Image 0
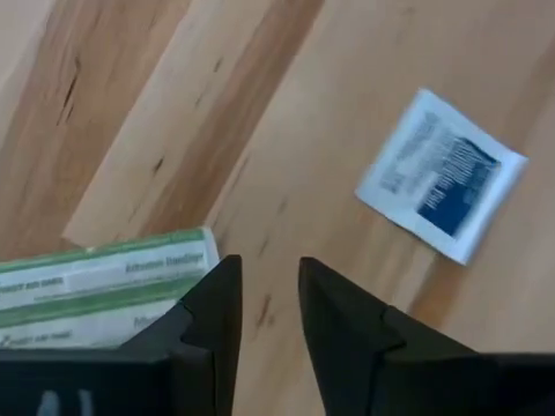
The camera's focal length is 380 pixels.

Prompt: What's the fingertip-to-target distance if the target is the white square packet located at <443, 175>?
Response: 4 inches

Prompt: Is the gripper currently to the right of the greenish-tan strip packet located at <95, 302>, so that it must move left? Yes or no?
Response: Yes

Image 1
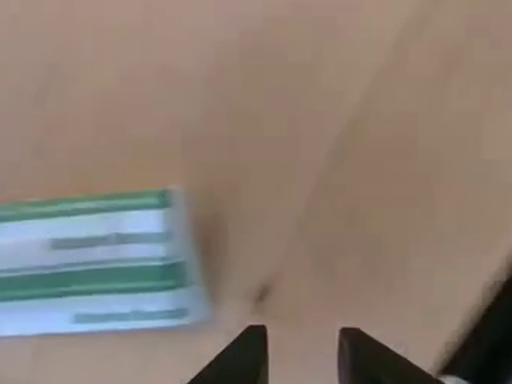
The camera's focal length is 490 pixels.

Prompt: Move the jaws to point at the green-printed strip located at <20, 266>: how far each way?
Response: 3 inches left, 1 inch up

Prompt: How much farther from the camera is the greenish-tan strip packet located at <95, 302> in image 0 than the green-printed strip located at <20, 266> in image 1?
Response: 1 inch

